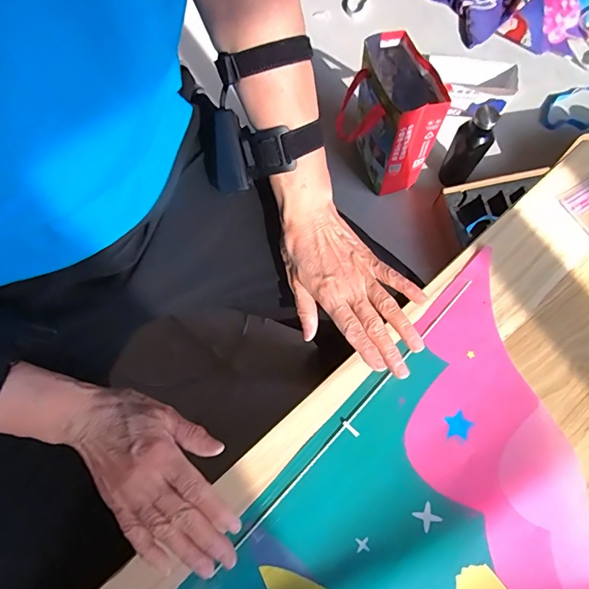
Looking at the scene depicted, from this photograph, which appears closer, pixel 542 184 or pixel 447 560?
pixel 447 560

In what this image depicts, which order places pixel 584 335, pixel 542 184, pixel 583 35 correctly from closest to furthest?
pixel 584 335 → pixel 542 184 → pixel 583 35

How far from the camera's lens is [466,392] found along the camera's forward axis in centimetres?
40.7

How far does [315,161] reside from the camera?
37.4 centimetres

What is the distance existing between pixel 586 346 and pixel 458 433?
159mm

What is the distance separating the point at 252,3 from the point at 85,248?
9.24 inches

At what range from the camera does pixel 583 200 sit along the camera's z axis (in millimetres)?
461

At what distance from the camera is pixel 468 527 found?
35.5 centimetres

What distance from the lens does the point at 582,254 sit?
444 millimetres

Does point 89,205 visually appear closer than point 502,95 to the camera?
Yes

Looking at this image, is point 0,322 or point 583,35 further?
point 583,35

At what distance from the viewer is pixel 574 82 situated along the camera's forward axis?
1.099 metres

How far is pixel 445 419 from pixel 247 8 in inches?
14.59

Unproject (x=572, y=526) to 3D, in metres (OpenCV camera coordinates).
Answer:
(0.230, 0.193, 0.348)

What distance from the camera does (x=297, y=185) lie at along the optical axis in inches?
14.64

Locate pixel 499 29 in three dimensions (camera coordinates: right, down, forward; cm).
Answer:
(54.9, -70.8, 117.5)

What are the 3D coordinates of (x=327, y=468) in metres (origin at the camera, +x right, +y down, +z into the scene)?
(0.031, 0.159, 0.392)

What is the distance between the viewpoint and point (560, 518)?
351 millimetres

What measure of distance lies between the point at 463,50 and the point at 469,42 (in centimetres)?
2.6

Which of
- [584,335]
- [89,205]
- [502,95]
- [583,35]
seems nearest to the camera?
[89,205]

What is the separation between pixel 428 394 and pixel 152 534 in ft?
0.866

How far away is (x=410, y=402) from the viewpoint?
1.323 ft

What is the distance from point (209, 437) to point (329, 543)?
0.138 m
